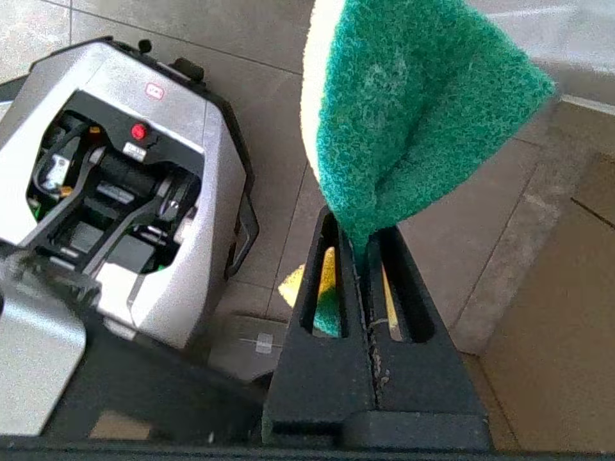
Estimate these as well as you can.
- How far apart are the spot at (501, 360) and the spot at (114, 404) in real space, point to point? Tell me briefly.
- Somewhere around 114.6 centimeters.
- How far apart are the spot at (583, 337) and the spot at (558, 425) in real space, point to point? Tell me briefly.
- Somewhere around 20.9 centimeters.
- How far apart are the spot at (103, 33) and the spot at (164, 246) in real space, point to point? Tell me briefly.
- Somewhere around 49.9 centimeters.
- How far away from the viewer does the spot at (164, 246) sit? Tell me briefly.
- 102.0 centimeters, roughly.
- Along the optical axis, what's the offset from the spot at (558, 425) to the spot at (501, 360)? Tell me briefly.
- Around 24.1 centimeters, I think.
- If I'm looking through this camera, how far away is the spot at (114, 404)? Tell me briefly.
- 26.6 centimeters from the camera.
- I want to know how far the spot at (103, 33) is from the camera. Tell me briefly.
- 92.5 centimeters.
- So how far away from us is the spot at (103, 219) in this picture? Tell me briefly.
- The depth is 83.2 centimeters.
